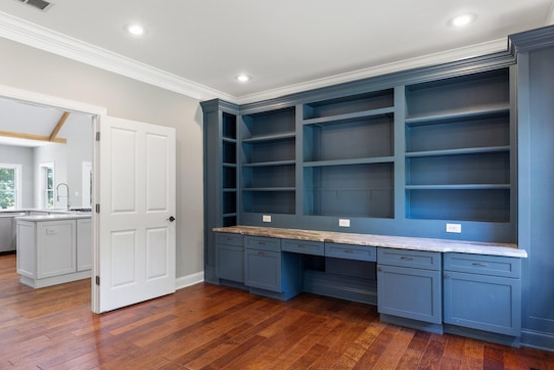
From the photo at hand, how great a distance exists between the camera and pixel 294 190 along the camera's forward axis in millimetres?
4487

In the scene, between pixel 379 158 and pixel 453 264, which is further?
pixel 379 158

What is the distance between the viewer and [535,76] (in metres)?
2.81

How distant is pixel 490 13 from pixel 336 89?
1.59 m

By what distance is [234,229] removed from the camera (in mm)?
4341

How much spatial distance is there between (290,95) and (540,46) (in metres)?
2.48

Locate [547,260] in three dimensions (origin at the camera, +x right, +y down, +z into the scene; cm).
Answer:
(214, 60, 272)

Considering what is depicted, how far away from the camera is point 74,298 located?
397 cm

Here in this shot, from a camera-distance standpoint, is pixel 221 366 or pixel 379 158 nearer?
pixel 221 366

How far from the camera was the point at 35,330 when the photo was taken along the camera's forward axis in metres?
3.01

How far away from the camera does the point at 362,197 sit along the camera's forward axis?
406cm

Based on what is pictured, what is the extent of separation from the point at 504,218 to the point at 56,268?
5527 millimetres

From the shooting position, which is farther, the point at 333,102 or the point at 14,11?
the point at 333,102

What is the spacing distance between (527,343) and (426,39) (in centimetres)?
279

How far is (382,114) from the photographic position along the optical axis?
3881 millimetres

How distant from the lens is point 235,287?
4387mm

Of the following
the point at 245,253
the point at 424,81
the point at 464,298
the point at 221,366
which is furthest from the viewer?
the point at 245,253

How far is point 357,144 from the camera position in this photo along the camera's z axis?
4140 mm

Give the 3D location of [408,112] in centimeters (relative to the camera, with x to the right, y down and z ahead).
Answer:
(143, -79, 374)

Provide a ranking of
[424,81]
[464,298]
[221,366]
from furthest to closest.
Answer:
[424,81]
[464,298]
[221,366]

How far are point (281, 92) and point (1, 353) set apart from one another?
13.5ft

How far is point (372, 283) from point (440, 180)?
4.43 feet

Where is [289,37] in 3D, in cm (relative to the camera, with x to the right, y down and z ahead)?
(12, -140, 322)
